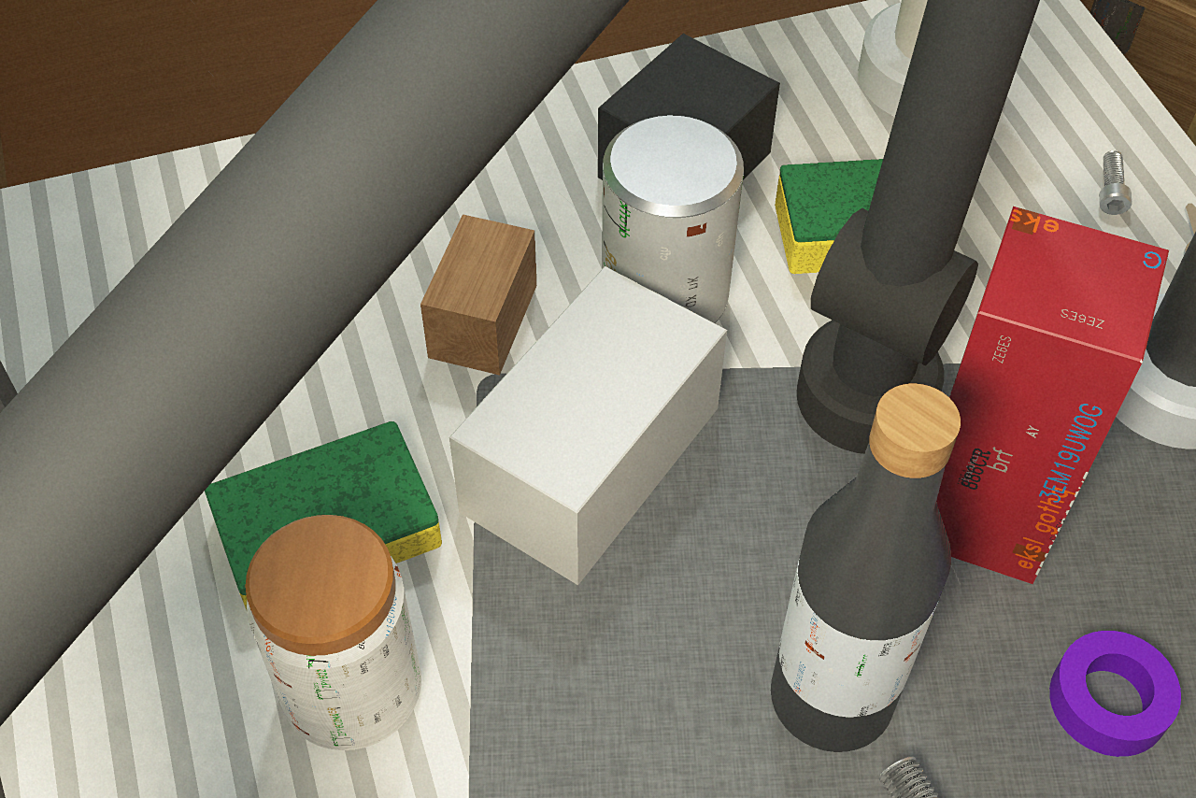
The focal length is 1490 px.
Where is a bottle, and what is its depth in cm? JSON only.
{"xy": [868, 579], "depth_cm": 58.4}
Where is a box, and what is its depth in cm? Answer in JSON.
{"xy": [1043, 384], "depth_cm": 64.0}
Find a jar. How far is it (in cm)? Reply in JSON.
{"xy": [334, 631], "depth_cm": 61.6}
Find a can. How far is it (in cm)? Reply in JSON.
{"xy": [673, 210], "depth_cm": 76.1}
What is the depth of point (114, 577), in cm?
32.0
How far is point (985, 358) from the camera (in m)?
0.641
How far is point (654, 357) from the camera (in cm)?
75.3
